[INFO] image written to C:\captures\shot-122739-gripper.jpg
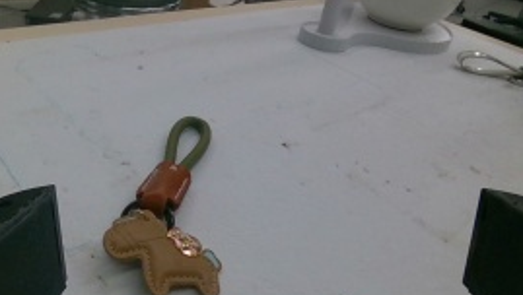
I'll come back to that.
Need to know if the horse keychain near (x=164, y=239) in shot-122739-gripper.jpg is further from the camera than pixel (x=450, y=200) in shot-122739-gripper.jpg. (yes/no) No
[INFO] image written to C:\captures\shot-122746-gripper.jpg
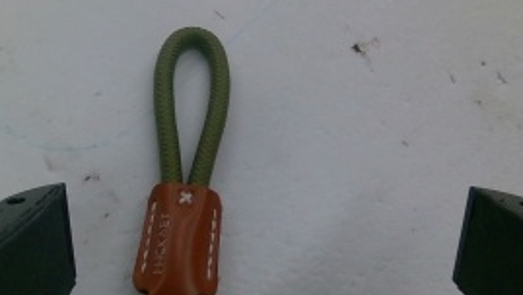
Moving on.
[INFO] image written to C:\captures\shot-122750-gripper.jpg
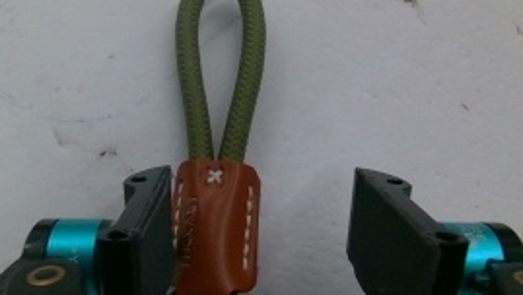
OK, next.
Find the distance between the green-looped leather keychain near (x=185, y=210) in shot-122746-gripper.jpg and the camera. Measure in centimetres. Approximately 12.2 cm
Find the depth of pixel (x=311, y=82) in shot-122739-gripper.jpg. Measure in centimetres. Approximately 41.8 cm
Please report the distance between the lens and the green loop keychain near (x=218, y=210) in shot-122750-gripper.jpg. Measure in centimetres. Approximately 10.4 cm
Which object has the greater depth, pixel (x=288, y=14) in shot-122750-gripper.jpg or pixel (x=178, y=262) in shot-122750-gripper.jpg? Pixel (x=288, y=14) in shot-122750-gripper.jpg
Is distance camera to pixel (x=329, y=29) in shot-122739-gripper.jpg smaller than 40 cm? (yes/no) No
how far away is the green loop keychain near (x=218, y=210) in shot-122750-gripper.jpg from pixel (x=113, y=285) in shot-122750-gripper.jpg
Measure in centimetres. Approximately 4.2 cm
